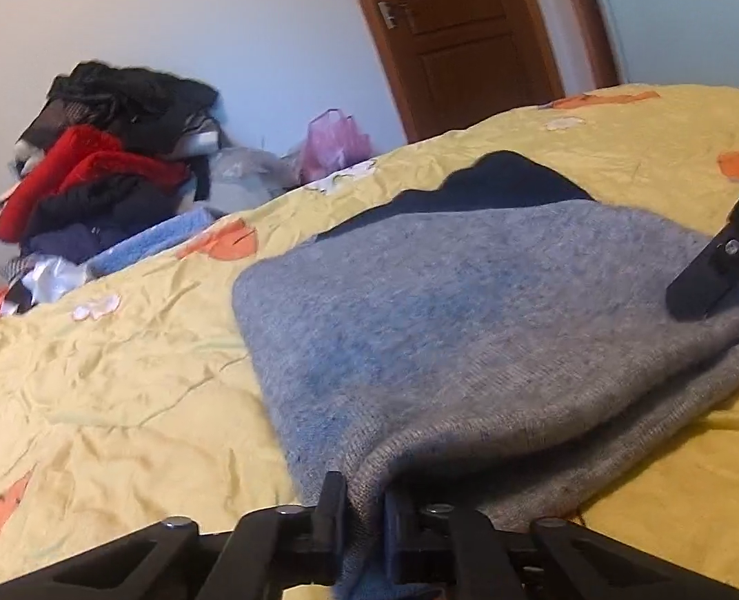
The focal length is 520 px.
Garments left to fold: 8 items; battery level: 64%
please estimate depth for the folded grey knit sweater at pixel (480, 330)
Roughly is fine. 18cm
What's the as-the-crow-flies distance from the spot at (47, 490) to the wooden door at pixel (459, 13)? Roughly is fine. 249cm
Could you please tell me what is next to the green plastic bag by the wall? The bag is actually pink.
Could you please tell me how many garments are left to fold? There are 8 items left to fold.
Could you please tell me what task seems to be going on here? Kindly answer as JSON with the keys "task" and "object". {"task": "folding or handling a garment on a bed", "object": "knit garment"}
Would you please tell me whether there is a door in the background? Yes, there is a door in the background.
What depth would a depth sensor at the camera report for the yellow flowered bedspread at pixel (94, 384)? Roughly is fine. 33cm
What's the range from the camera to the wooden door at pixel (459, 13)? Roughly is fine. 215cm
